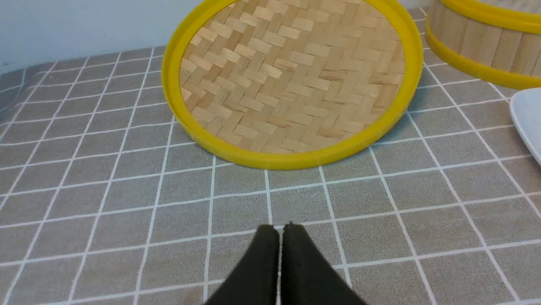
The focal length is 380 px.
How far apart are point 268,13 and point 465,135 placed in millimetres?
239

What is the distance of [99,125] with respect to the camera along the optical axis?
408 millimetres

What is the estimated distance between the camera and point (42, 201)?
1.085ft

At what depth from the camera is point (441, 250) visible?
0.852ft

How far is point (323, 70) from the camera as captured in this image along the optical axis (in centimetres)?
39.2

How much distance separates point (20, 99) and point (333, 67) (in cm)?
37.4

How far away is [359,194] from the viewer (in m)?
0.304

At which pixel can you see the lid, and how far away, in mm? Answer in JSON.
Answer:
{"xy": [291, 81], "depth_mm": 385}

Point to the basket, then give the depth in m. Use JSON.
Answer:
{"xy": [477, 42], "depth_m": 0.387}

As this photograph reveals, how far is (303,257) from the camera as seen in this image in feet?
0.304

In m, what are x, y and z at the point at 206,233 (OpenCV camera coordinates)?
(-0.050, 0.057, 0.289)

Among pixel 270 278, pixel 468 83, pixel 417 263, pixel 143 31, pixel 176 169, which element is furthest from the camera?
pixel 143 31

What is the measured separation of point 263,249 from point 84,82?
462mm

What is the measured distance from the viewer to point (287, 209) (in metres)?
0.300

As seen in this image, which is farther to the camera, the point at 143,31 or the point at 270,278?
the point at 143,31

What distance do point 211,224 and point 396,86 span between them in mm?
215

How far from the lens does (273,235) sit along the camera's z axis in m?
0.105

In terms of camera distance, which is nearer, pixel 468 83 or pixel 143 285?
pixel 143 285

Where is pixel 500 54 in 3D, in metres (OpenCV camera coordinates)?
(0.223, -0.101, 0.375)
